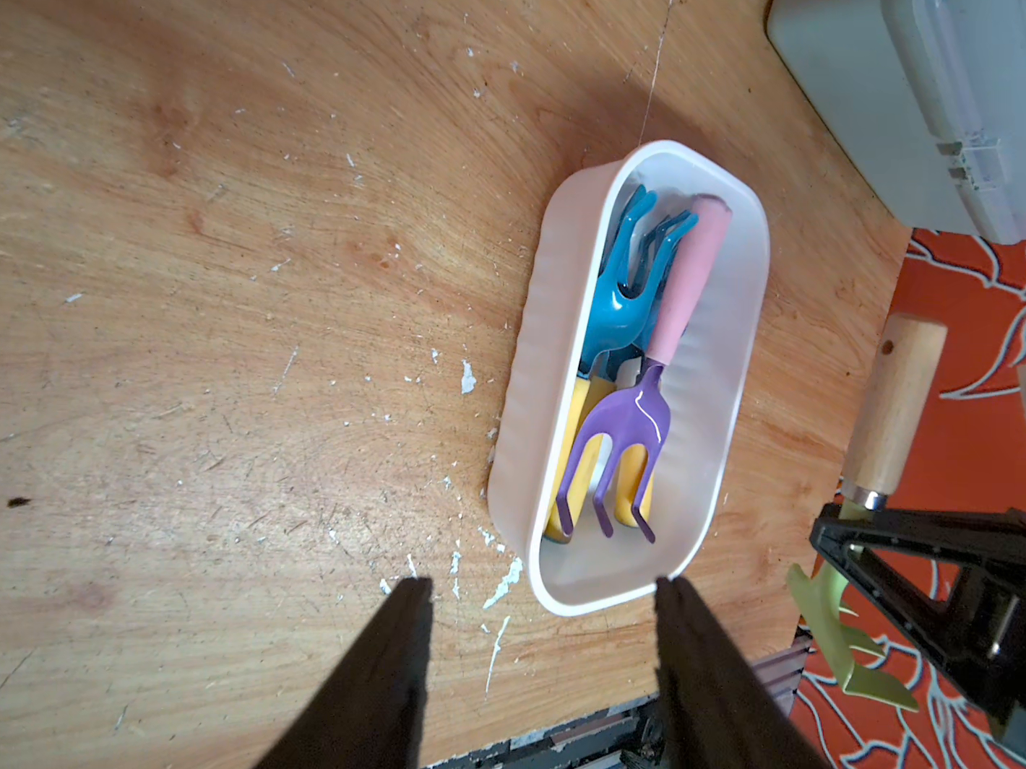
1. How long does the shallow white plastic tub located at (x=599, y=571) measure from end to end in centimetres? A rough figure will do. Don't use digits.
twenty-four centimetres
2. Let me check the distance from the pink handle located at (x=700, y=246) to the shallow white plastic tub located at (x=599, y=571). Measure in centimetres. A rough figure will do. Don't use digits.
twenty centimetres
